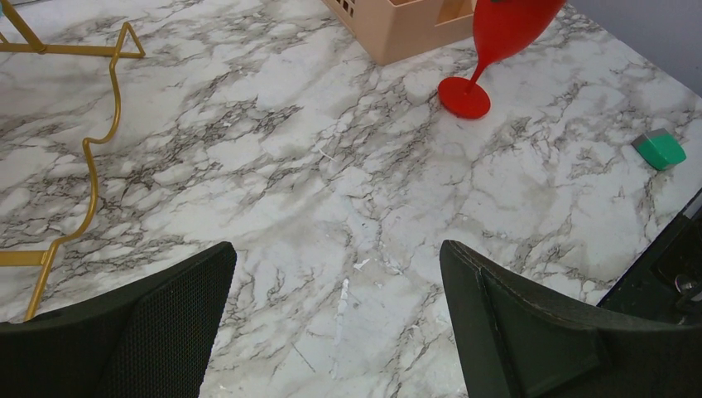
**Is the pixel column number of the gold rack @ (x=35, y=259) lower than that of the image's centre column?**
yes

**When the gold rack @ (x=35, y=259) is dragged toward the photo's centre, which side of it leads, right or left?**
right

